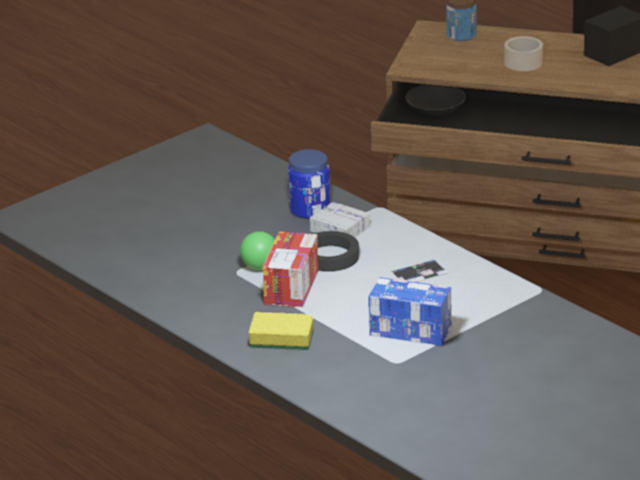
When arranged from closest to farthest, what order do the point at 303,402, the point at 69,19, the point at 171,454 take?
1. the point at 303,402
2. the point at 171,454
3. the point at 69,19

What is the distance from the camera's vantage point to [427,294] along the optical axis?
4.365 m

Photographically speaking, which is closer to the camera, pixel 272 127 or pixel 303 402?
pixel 303 402

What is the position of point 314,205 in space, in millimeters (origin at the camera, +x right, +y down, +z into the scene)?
(-10, -62, 4750)

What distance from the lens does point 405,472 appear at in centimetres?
406.8

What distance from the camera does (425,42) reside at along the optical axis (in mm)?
6404

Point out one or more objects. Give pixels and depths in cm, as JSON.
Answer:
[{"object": "sponge", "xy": [281, 331], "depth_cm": 437.0}, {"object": "box", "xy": [410, 311], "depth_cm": 435.6}]

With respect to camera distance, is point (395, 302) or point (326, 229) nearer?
point (395, 302)

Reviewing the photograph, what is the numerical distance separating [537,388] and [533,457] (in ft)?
0.652

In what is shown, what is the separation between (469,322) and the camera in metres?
4.434

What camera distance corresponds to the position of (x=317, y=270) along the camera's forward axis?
180.64 inches

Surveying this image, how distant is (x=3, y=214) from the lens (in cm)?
481.9

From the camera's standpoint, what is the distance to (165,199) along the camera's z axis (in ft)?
15.914

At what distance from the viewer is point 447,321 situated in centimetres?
438.9

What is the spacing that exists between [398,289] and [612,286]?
1972 millimetres

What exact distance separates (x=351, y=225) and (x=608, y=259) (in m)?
1.759

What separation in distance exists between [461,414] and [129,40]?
3.569 meters

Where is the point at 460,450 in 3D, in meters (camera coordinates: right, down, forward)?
(0.219, 0.328, 4.101)
